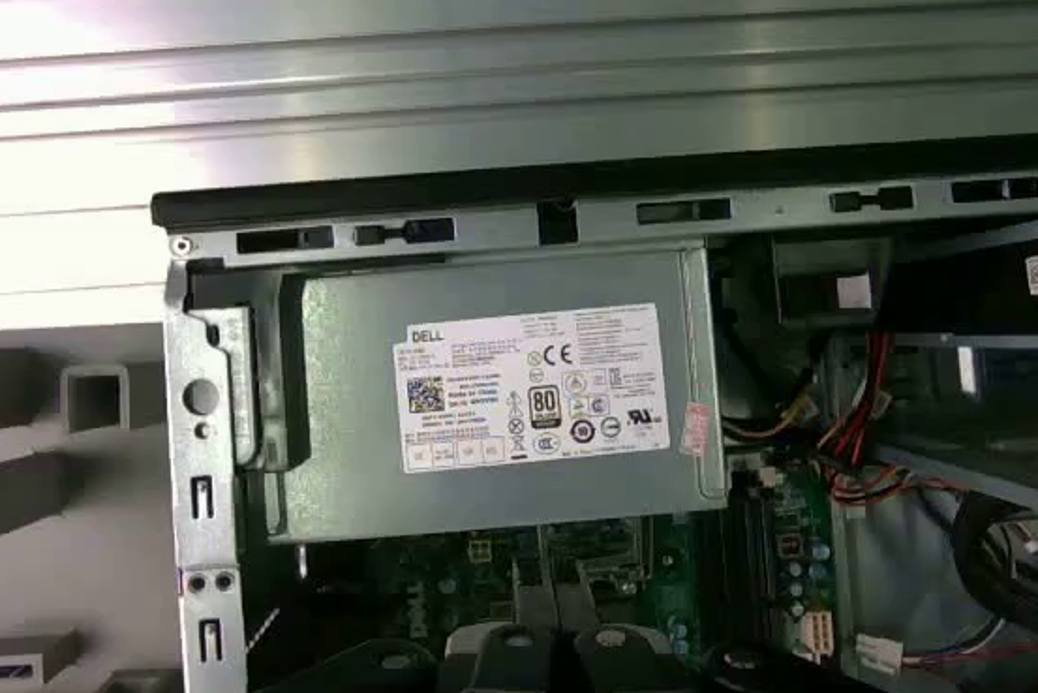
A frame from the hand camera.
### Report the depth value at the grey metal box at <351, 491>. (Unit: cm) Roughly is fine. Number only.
21

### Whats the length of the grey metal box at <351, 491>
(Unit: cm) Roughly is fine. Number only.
12

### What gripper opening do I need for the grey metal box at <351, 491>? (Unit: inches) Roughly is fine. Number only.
3

